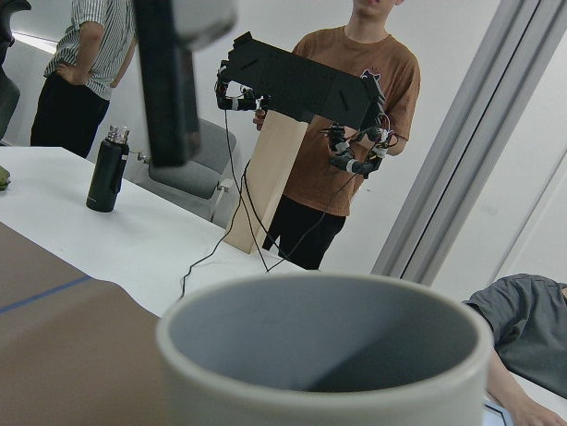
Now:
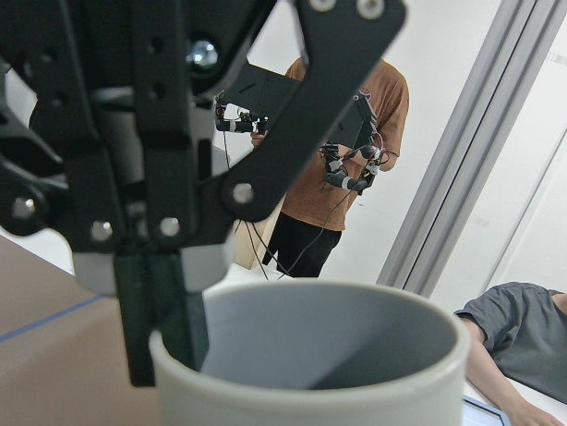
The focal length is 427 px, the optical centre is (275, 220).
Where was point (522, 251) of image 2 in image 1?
[533, 242]
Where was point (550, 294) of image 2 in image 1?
[561, 287]
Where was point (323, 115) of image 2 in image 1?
moved
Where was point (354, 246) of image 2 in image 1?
[358, 232]
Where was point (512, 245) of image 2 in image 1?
[523, 235]
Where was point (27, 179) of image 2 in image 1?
out of view
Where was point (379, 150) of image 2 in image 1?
[386, 132]
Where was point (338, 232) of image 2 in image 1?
[342, 217]
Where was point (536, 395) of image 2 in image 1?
[541, 390]
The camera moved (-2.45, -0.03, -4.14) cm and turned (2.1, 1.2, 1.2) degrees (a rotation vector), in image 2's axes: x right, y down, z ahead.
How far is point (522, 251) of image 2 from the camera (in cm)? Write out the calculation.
Same point in image 1: (533, 242)
Lens distortion: small
Without the rotation = (533, 242) rotated by (-2.1, -1.2, -1.2) degrees = (522, 252)
Shift in y = 252 − 251 = 1 px, too small to triangulate
Depth ≈ 220.3 cm
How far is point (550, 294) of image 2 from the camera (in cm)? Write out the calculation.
Same point in image 1: (561, 287)
Lens distortion: small
Without the rotation = (561, 287) rotated by (-2.1, -1.2, -1.2) degrees = (551, 296)
Shift in y = 296 − 294 = 2 px, too small to triangulate
Depth ≈ 128.5 cm
